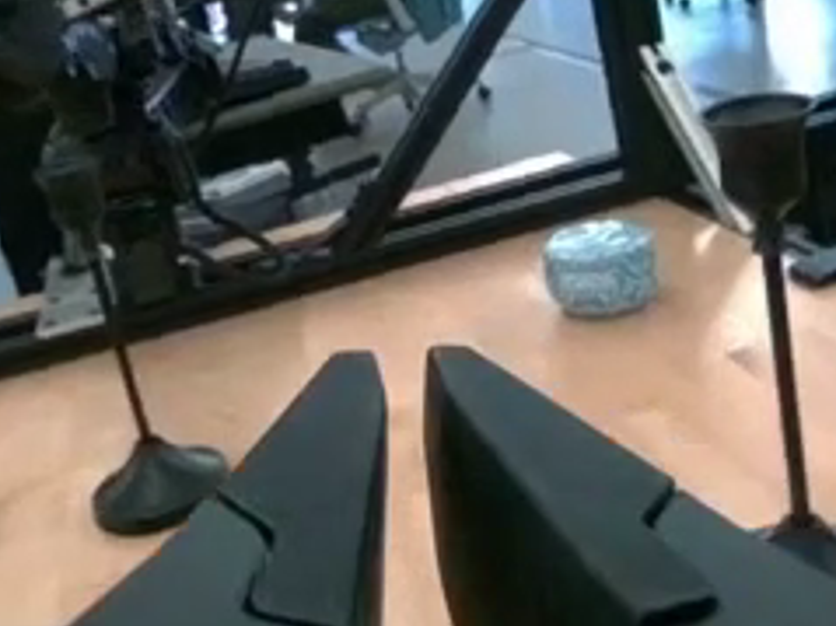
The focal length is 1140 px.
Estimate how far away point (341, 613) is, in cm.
6.1
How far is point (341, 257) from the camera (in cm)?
77.4
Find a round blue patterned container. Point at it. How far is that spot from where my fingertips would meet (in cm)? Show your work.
Where the fingertips would meet: pixel (387, 387), depth ~ 11.0 cm
Round blue patterned container: pixel (603, 281), depth ~ 61.6 cm
Ahead = object depth - fingertip depth = 61.6 - 11.0 = 50.6 cm
Right of the fingertips ~ 16.4 cm
Down from the fingertips ~ 3.1 cm
Total distance = sqrt(ahead**2 + right**2 + down**2) = sqrt(50.6**2 + 16.4**2 + 3.1**2) = 53.3 cm
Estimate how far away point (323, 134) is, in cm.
119.8
